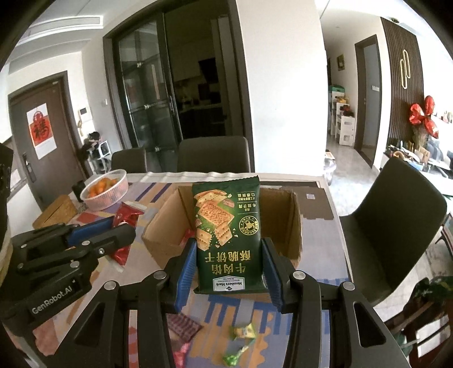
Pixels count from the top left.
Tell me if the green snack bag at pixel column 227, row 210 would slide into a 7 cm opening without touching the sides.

Yes

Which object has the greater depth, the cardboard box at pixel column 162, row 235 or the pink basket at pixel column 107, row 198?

The pink basket is more distant.

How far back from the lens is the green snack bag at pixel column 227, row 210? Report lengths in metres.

0.116 m.

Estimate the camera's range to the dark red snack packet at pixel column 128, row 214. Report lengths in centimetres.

Around 13.4 cm.

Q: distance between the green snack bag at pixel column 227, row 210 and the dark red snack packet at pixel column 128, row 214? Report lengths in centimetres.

Approximately 8.9 cm.

